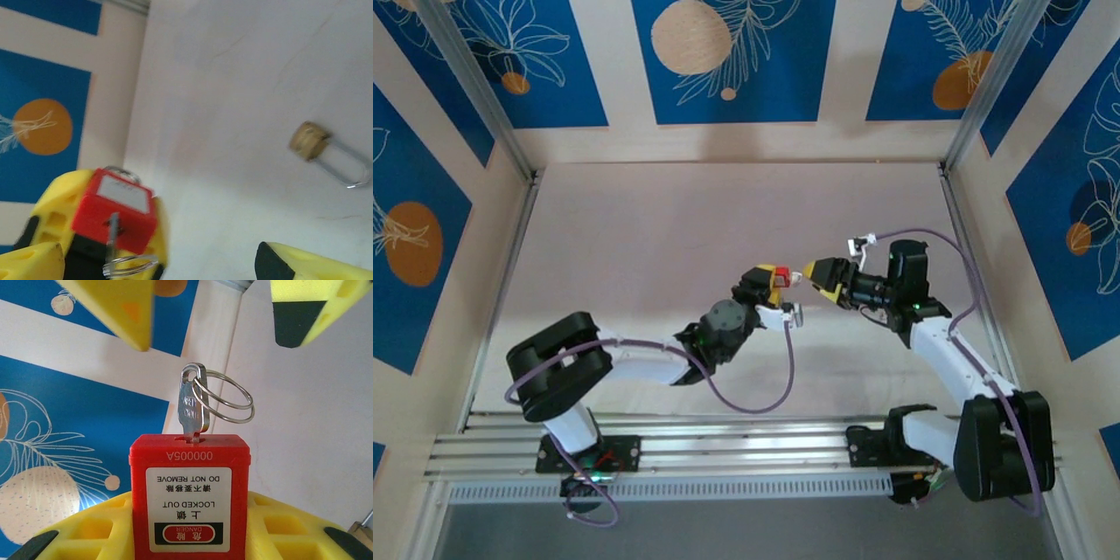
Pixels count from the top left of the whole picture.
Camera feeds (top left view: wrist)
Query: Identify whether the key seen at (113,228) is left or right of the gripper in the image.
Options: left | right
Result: left
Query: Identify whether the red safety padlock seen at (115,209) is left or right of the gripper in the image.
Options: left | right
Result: left
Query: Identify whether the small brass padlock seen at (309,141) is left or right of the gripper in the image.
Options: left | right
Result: right
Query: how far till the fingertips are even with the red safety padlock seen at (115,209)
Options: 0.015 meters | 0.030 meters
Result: 0.030 meters
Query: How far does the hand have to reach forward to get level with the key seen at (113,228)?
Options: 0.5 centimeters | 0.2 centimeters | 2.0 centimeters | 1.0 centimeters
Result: 2.0 centimeters
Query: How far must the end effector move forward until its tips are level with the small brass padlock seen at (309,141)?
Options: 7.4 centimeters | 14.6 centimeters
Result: 14.6 centimeters
